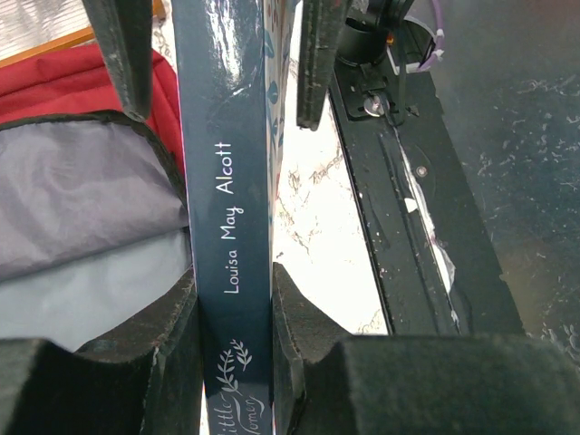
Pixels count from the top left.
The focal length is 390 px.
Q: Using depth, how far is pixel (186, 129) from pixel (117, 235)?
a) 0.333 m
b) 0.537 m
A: a
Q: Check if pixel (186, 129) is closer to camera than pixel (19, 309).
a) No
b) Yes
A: b
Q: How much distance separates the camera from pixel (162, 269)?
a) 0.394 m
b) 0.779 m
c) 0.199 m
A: a
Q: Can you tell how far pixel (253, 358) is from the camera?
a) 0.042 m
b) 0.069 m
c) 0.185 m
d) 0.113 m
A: d
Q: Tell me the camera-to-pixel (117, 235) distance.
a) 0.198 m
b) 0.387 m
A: b
